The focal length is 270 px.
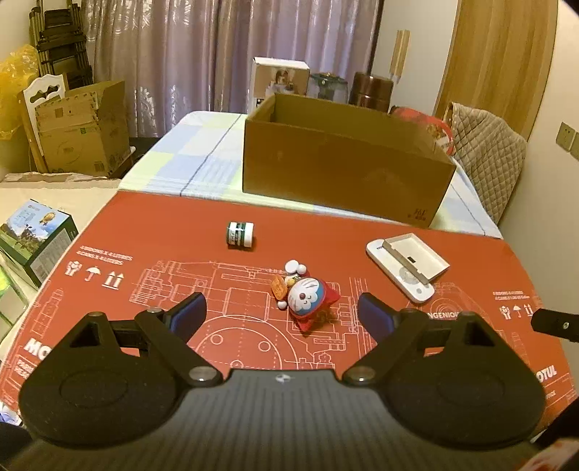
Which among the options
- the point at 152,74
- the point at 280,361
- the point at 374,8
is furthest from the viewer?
the point at 152,74

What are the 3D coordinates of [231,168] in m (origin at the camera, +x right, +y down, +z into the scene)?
(-0.100, -0.119, 0.507)

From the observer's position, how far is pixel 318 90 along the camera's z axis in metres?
0.611

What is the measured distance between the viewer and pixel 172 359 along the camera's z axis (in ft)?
0.213

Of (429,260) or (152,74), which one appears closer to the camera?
(429,260)

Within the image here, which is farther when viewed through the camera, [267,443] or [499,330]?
[499,330]

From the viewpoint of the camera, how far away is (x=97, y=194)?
839 millimetres

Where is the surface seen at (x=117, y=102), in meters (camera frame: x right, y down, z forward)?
(-0.744, -0.574, 0.946)

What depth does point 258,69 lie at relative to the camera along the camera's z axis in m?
0.553

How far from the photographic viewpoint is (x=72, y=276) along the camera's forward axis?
0.267 m

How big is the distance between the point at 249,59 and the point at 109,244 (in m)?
1.377

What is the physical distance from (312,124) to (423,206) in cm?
29.5

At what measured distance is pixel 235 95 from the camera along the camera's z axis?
143.4 centimetres

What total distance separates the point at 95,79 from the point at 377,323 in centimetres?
208.8

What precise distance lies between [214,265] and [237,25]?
1.429 meters

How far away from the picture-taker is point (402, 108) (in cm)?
65.0

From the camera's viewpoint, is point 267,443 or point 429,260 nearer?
point 267,443

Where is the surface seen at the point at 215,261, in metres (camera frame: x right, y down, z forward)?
(-0.085, 0.038, 0.329)

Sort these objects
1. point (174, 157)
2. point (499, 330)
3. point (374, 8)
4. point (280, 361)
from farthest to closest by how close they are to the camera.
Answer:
point (374, 8) → point (174, 157) → point (499, 330) → point (280, 361)

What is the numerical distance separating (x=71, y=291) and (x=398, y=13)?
1.467 metres

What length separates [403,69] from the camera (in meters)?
0.895

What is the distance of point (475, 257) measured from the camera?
0.389m

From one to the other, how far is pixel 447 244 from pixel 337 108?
350mm
